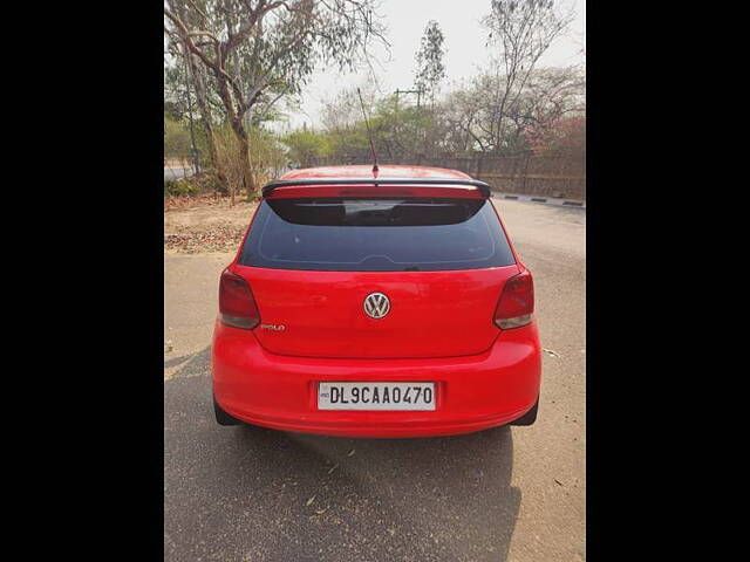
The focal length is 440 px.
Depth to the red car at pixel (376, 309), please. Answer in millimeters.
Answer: 1959 mm, roughly.
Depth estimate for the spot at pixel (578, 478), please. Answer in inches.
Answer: That's 89.8 in.
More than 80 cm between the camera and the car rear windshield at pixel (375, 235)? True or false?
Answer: True
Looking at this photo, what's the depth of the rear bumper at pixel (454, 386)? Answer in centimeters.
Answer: The rear bumper at pixel (454, 386) sits about 196.0 cm away.
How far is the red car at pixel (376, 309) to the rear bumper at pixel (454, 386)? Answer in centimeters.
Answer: The distance is about 48.4 cm.
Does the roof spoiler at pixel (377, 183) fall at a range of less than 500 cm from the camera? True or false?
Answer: True
